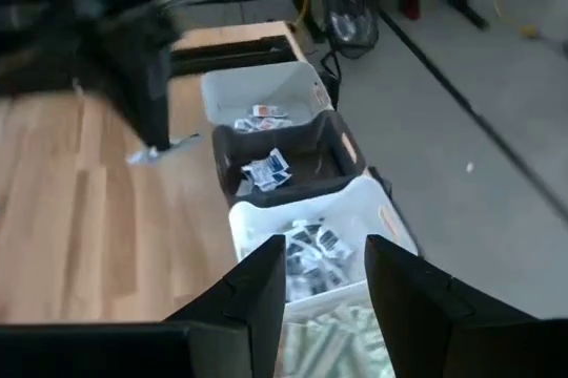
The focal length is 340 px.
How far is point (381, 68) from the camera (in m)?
2.291
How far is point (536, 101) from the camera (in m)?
2.138
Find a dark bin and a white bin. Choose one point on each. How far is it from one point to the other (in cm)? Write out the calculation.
Dark bin: at (316, 145), depth: about 57.9 cm
White bin: at (283, 84), depth: about 62.9 cm
Offset across the image: about 13.2 cm
Depth offset = 62.9 - 57.9 = 5.0 cm
Straight-line distance = sqrt(offset across the image^2 + depth offset^2) = sqrt(13.2^2 + 5.0^2) = 14.1 cm
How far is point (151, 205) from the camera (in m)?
0.502
